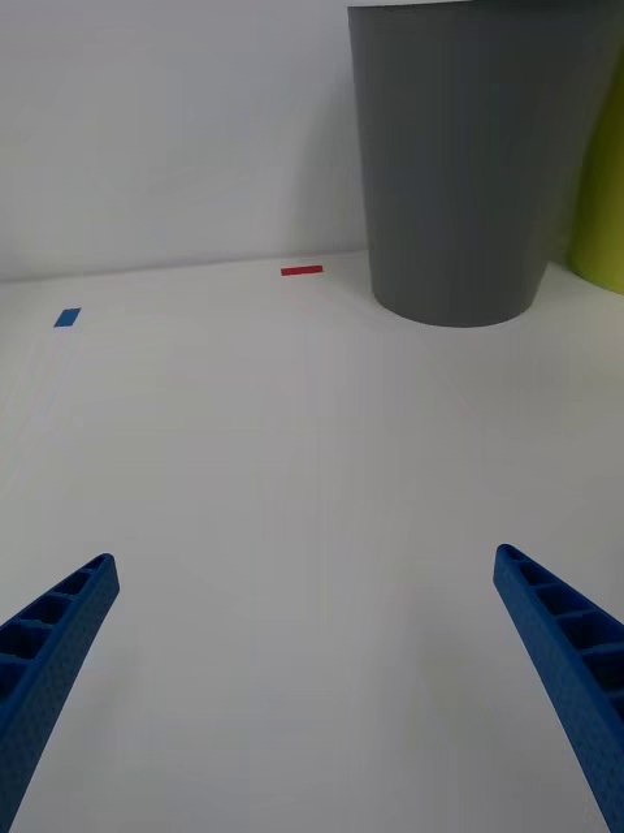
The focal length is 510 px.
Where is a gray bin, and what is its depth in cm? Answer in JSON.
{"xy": [476, 158], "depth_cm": 35.5}
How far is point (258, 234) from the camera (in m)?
0.583
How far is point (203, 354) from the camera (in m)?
0.438
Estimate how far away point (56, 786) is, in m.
0.197
